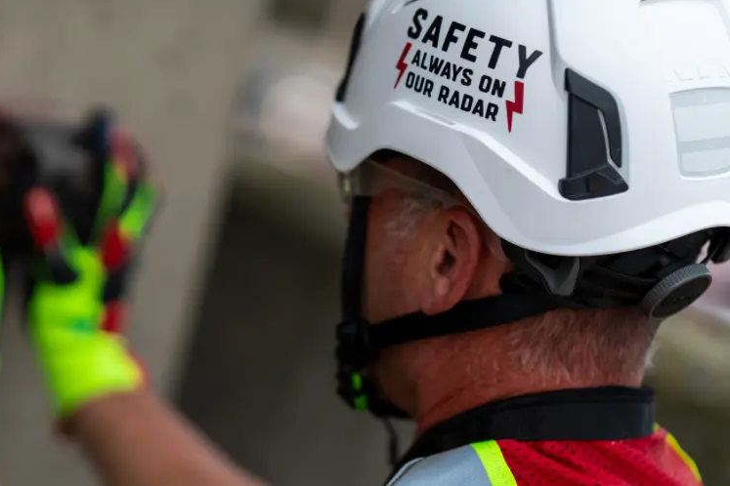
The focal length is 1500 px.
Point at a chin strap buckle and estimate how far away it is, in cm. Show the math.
Position in the image: (354, 362)
Endpoints: (352, 320), (357, 410)
Size in the image = sqrt((357 - 352)**2 + (410 - 320)**2) = 90 px
True size ~ 5.5 cm
Depth = focal length * true size / size in the image = 1500 * 5.5 / 90 = 91.7 cm
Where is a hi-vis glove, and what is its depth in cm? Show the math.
Position in the image: (89, 270)
Endpoints: (63, 420), (107, 115)
Size in the image = sqrt((107 - 63)**2 + (420 - 115)**2) = 308 px
True size ~ 22.1 cm
Depth = focal length * true size / size in the image = 1500 * 22.1 / 308 = 107.6 cm
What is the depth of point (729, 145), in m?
0.803
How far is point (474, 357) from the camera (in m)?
0.831
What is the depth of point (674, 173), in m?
0.790
